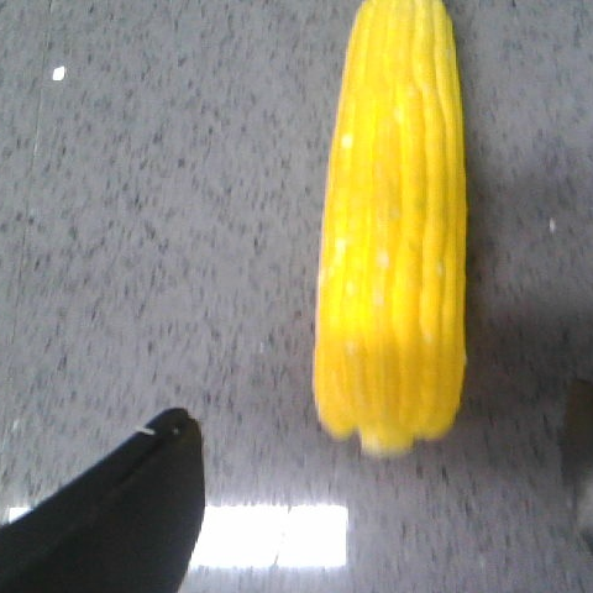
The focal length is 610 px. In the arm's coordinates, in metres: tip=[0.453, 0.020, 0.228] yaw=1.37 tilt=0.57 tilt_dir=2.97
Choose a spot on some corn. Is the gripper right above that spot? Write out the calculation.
Corn: at (388, 357)
Spot straight below the gripper: (394, 435)
Gap right in the picture ≈ -0.001 m
Gap up in the picture ≈ 0.023 m
Picture right, in the arm's axes = (cos(yaw), sin(yaw)) = (cos(1.37), sin(1.37)) = (0.199, 0.980)
Picture up, in the arm's axes = (-sin(yaw), cos(yaw)) = (-0.980, 0.199)
Move = gap right × picture right + gap up × picture up = -0.001 × (0.199, 0.980) + 0.023 × (-0.980, 0.199) = (-0.023, 0.004) m
Goal = tip + move = (0.453, 0.020) + (-0.023, 0.004) = (0.430, 0.024) m
Distance to move = √((-0.023)² + 0.004²) = 0.023 m
Lined up (within 0.02 m)? 0.023 ≥ 0.02, so no
